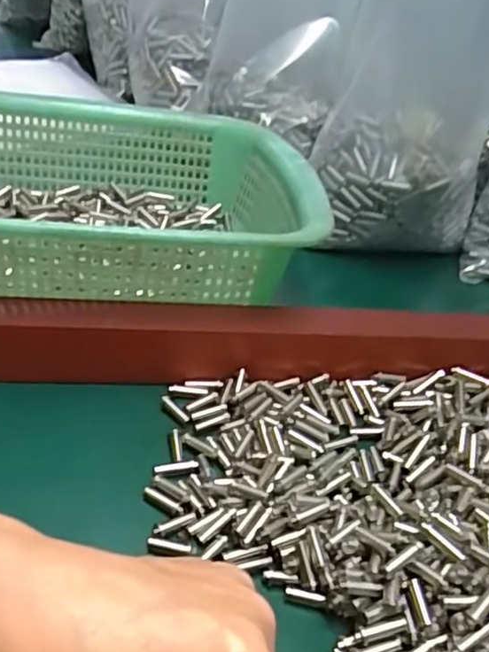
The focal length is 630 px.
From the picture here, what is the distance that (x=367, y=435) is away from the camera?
13.41 inches

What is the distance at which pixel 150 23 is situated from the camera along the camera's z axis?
2.085 feet

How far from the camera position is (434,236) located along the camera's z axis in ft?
1.655

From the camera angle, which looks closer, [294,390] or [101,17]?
[294,390]

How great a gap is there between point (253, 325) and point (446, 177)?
207mm

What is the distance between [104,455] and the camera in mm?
364

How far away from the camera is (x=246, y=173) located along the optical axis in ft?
1.632

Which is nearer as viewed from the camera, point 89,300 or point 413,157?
point 89,300

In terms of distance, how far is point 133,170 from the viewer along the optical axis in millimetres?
508

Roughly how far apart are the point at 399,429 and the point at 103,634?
0.222 meters

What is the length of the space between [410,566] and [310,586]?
42 mm

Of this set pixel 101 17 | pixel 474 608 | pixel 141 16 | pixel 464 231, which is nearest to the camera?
pixel 474 608

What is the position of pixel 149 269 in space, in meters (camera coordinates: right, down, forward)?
(-0.051, -0.029, 0.341)

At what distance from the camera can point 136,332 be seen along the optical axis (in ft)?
1.087

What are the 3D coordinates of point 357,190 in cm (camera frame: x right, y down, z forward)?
(8.1, -9.7, 47.8)

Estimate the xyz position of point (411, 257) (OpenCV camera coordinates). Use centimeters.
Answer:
(13.3, -5.3, 52.3)

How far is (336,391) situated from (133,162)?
0.848 feet

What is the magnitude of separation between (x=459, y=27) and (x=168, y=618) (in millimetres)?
450

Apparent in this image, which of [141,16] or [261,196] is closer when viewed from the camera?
[261,196]

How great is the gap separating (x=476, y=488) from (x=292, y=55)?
372 mm

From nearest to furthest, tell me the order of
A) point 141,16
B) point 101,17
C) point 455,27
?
point 455,27, point 141,16, point 101,17

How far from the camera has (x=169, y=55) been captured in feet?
2.027

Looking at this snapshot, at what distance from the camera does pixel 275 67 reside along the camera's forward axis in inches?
20.82
